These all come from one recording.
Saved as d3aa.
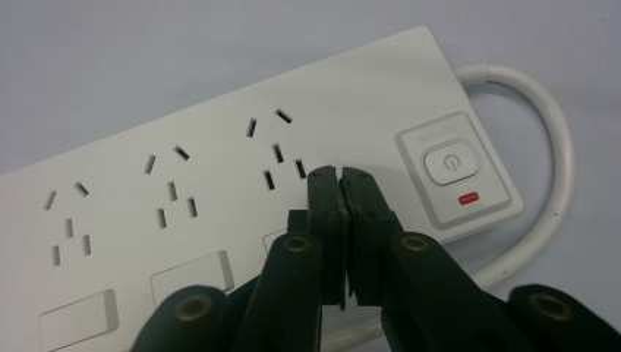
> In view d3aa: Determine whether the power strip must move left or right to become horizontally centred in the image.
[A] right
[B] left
A
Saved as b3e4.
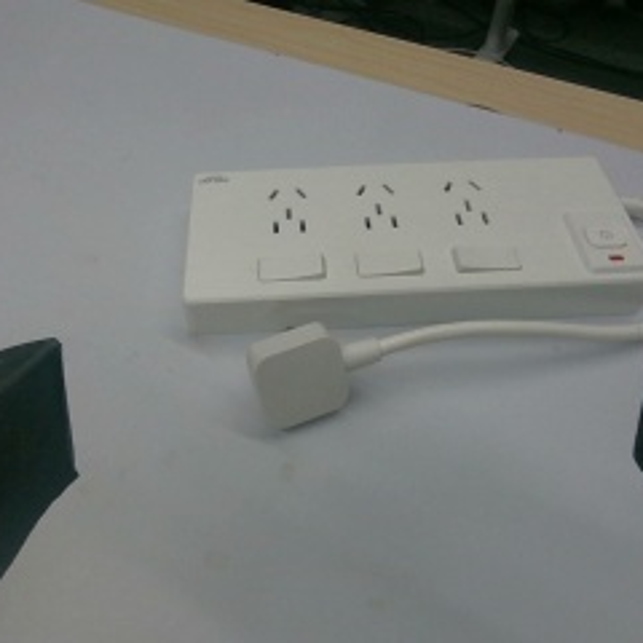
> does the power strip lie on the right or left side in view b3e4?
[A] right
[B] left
A
